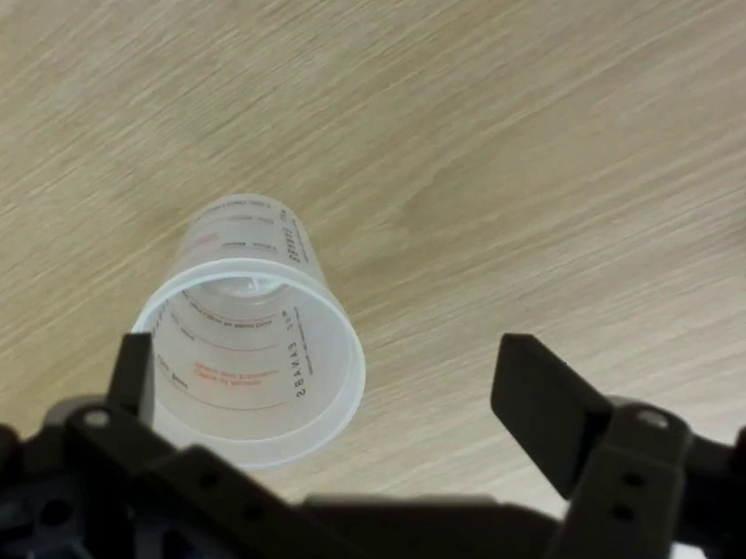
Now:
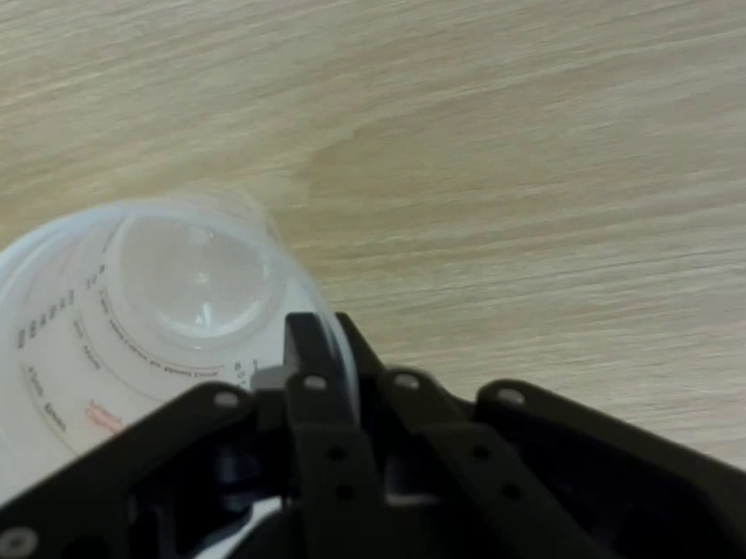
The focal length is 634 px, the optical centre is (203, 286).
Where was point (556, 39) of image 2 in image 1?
[588, 49]
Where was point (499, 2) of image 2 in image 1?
[528, 39]
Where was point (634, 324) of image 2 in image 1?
[734, 245]
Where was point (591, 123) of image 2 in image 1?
[642, 103]
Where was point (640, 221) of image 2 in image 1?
[713, 163]
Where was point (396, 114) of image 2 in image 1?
[465, 153]
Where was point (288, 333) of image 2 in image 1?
on the gripper
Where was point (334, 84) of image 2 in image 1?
[406, 148]
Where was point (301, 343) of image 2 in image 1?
on the gripper
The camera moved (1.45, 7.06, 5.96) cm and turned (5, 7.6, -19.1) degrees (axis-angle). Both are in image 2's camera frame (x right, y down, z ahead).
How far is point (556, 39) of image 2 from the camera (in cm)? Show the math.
Match in image 1: (588, 49)
Lens distortion: small
Corrected for the turn = (588, 49) rotated by (-5, -7.6, 19.1) degrees = (517, 236)
Disparity in y = 236 - 39 = 197 px
Pixels from centre = 236 - 286 = -50 px
Depth = (focal length × move down - pixels from centre × move ahead) / disparity = (634 × 7.06 - (-50) × 5.96) / 197 = (4476.04 - (-298)) / 197 = 4774.04 / 197 = 24.2 cm
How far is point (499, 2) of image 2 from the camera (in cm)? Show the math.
Match in image 1: (528, 39)
Lens distortion: small
Corrected for the turn = (528, 39) rotated by (-5, -7.6, 19.1) degrees = (471, 208)
Disparity in y = 208 - 2 = 206 px
Pixels from centre = 208 - 286 = -78 px
Depth = (focal length × move down - pixels from centre × move ahead) / disparity = (634 × 7.06 - (-78) × 5.96) / 206 = (4476.04 - (-464.88)) / 206 = 4940.92 / 206 = 24.0 cm
